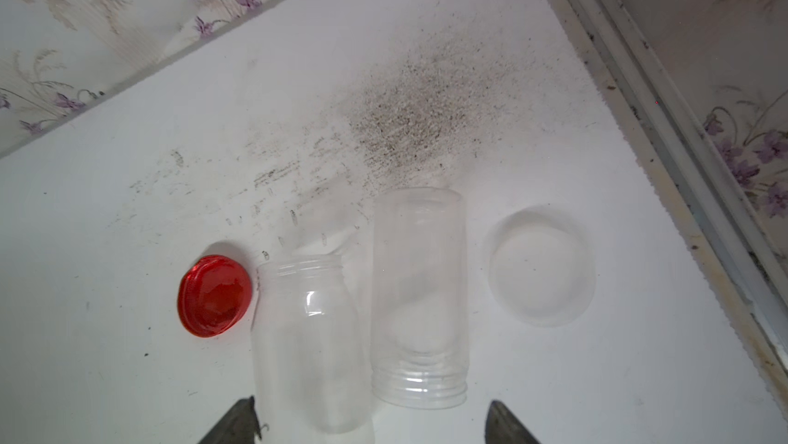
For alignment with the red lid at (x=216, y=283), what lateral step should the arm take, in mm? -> Probably 134 millimeters left.
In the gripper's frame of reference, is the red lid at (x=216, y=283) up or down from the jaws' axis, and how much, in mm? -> Go 62 millimeters down.
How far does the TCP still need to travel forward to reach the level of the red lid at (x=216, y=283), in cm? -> 16.2 centimeters along the approach axis.
